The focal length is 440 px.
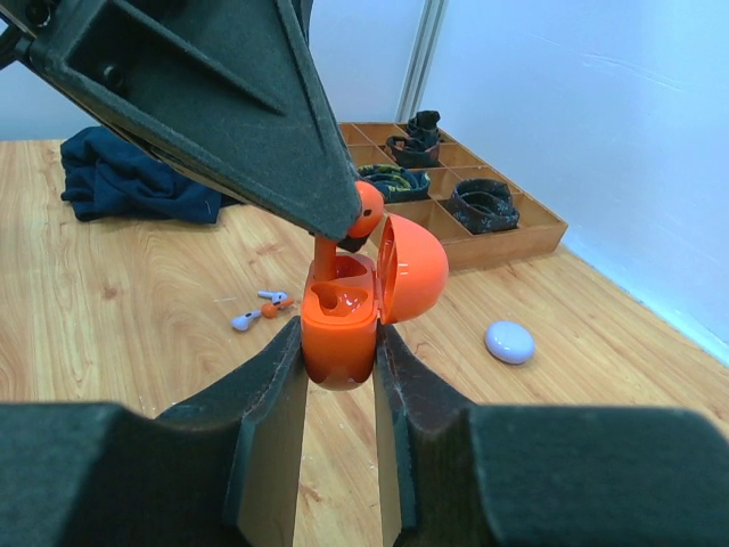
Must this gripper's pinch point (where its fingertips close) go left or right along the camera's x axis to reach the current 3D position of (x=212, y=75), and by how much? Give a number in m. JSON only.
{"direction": "left", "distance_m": 0.032}

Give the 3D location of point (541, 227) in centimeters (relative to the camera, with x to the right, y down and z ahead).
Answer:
(24.0, -5.7, 58.7)

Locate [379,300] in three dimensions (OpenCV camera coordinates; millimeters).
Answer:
(5, 8, 121)

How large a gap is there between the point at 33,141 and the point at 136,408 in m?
0.478

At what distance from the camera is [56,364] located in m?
0.346

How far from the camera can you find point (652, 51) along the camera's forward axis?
1.780 ft

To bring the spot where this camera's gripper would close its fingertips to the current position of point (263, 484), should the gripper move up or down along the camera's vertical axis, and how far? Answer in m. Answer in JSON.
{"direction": "down", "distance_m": 0.017}

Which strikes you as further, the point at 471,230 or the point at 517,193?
the point at 517,193

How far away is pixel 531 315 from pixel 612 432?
51.6 centimetres

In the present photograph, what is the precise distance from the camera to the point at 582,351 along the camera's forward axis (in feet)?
1.583

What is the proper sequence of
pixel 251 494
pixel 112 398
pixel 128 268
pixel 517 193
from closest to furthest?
1. pixel 251 494
2. pixel 112 398
3. pixel 128 268
4. pixel 517 193

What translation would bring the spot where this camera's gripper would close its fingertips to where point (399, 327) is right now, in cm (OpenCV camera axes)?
(4.6, 3.9, 30.8)

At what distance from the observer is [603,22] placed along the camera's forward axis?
583 mm

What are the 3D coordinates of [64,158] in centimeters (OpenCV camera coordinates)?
(-36.9, -13.8, 54.5)

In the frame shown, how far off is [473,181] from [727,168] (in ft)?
0.931

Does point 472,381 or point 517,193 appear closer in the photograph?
point 472,381

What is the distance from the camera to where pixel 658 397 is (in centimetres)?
45.0

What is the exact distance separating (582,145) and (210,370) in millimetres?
587

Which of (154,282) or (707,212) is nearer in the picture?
(154,282)

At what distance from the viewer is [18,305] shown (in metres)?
0.382

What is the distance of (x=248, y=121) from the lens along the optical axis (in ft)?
0.378

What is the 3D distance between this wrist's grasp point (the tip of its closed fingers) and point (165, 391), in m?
0.258

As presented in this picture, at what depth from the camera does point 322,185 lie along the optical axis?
115 mm

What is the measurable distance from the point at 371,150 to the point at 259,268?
0.300 meters

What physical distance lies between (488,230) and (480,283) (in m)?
0.066

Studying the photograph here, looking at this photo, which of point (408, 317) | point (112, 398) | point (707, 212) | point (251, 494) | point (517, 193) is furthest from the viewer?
point (517, 193)

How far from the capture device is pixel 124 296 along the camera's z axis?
0.414 meters
